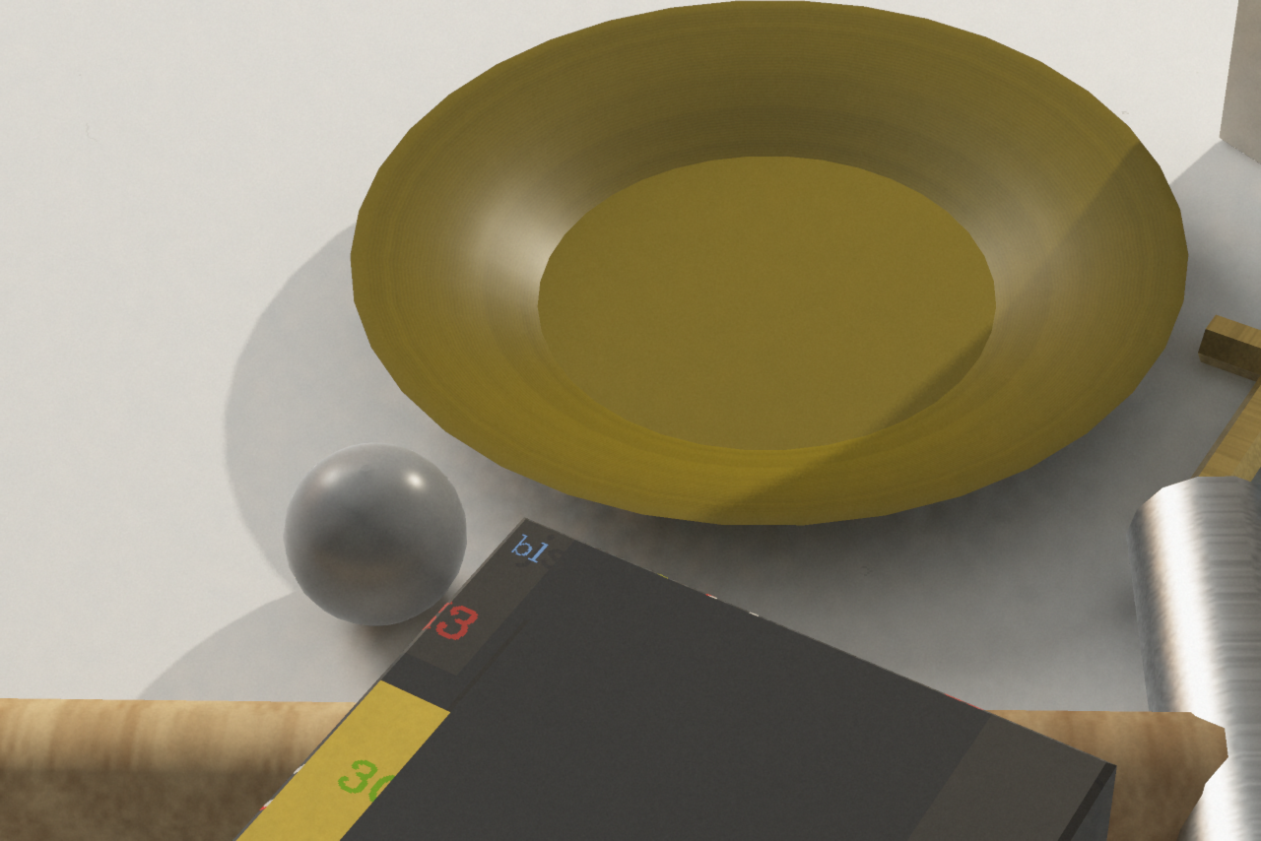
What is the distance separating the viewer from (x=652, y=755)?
0.805 feet

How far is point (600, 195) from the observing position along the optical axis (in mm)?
518

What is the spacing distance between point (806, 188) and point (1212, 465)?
10.8 centimetres

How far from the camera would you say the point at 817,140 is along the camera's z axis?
52.7cm

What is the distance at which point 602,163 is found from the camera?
0.52 meters

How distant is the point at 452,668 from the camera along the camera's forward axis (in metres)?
0.25

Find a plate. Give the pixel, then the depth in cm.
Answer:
[768,262], 50.2 cm

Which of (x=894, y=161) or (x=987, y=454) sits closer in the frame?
(x=987, y=454)

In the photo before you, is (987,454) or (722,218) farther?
(722,218)

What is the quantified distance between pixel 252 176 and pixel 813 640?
0.996ft

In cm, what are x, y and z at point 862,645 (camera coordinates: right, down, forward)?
(3.8, 3.7, 43.4)

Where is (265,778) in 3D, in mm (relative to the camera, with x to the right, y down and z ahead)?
(-54, 53, 388)

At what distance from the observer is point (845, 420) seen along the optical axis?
46.8cm

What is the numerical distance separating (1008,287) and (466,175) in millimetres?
107

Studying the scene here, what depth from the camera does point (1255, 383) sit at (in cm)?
47.1

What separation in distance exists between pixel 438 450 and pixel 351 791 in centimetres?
23.1

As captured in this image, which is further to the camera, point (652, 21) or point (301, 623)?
point (652, 21)

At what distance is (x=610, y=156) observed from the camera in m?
0.52
